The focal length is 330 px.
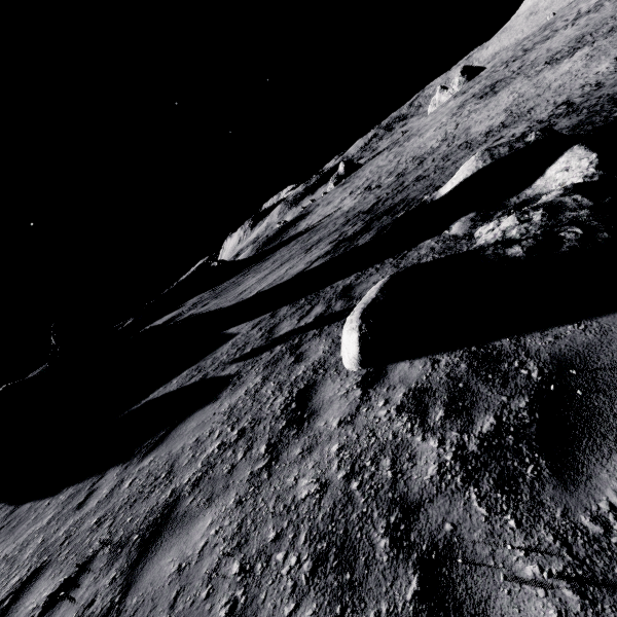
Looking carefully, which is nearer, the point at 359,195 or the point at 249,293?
the point at 249,293

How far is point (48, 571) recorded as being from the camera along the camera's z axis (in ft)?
13.3

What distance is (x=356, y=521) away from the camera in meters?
2.38

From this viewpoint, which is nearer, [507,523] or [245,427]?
[507,523]

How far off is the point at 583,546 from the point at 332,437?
6.78 feet

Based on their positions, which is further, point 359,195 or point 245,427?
point 359,195

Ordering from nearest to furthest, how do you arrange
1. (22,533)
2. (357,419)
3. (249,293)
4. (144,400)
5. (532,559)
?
(532,559)
(357,419)
(22,533)
(144,400)
(249,293)

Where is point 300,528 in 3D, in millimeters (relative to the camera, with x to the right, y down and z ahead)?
(-62, 1729, 2589)

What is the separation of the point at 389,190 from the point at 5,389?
31.6 m

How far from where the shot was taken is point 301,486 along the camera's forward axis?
2976 millimetres

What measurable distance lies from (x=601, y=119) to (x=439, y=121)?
57012 millimetres

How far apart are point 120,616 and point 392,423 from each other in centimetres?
287

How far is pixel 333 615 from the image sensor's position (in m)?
1.93

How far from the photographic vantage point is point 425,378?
340 centimetres

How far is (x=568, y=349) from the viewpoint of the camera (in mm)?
2741

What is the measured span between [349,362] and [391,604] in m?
2.65

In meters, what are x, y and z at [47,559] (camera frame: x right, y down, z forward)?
(-3.43, 3.30, 4.30)

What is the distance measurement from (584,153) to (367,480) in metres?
7.30

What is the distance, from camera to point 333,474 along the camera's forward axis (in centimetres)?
290

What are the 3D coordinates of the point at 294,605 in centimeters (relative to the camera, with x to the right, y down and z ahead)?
(-9, 189, 209)

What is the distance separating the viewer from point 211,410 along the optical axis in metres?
5.76

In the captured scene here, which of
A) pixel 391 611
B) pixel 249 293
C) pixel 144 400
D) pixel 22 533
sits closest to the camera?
pixel 391 611

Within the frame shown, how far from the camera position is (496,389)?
9.11 feet
